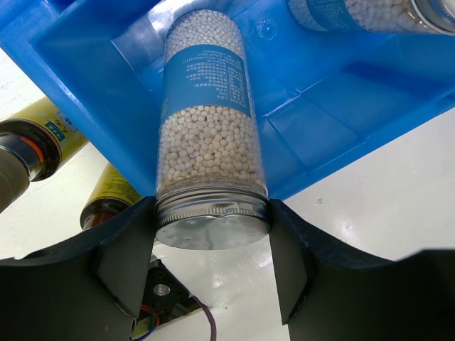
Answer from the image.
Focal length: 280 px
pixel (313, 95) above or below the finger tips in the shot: Above.
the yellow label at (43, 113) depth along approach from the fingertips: 5 centimetres.
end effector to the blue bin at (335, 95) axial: 10 centimetres.
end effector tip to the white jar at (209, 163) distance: 3 centimetres.
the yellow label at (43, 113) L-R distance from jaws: 10 centimetres to the left.
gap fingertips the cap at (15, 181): 9 centimetres.
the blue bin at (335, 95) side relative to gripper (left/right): Right.
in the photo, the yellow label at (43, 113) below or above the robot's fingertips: Above.
